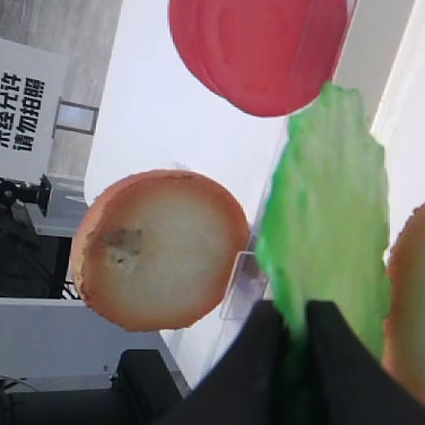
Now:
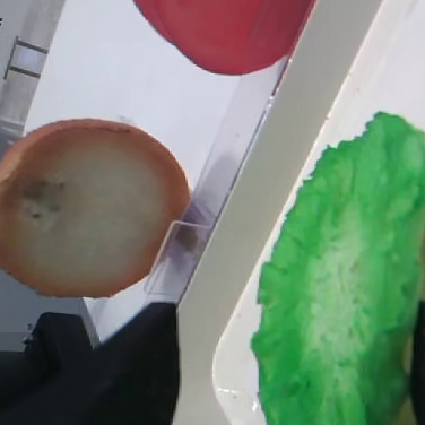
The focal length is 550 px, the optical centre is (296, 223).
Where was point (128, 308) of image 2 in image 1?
[205, 336]
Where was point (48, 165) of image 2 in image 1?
[126, 216]
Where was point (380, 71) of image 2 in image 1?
[410, 94]
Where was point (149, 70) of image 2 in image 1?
[196, 117]
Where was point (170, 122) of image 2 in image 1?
[221, 162]
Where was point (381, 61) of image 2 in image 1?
[409, 85]
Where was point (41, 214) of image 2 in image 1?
[124, 258]
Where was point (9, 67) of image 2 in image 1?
[56, 126]
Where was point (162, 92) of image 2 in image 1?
[210, 135]
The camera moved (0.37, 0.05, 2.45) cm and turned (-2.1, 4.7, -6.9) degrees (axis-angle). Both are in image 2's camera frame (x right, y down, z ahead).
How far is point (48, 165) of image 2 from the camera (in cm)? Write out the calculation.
Match in image 1: (126, 216)
Lens distortion: small
With the camera's turn undone = (126, 216) rotated by (2.1, -4.7, 6.9) degrees = (78, 172)
Disparity in x = 78 - 48 = 30 px
Pixels from centre = 78 - 296 = -218 px
Depth = (focal length × move right - pixels from centre × move ahead) / disparity = (550 × 0.37 - (-218) × 2.45) / 30 = (203.5 - (-534.1)) / 30 = 737.6 / 30 = 24.6 cm
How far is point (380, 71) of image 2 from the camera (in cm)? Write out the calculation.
Match in image 1: (410, 94)
Lens distortion: small
With the camera's turn undone = (410, 94) rotated by (2.1, -4.7, 6.9) degrees = (380, 87)
Disparity in y = 87 - 71 = 16 px
Pixels from centre = 87 - 223 = -136 px
Depth = (focal length × move down - pixels from centre × move ahead) / disparity = (550 × 0.05 - (-136) × 2.45) / 16 = (27.5 - (-333.2)) / 16 = 360.7 / 16 = 22.5 cm
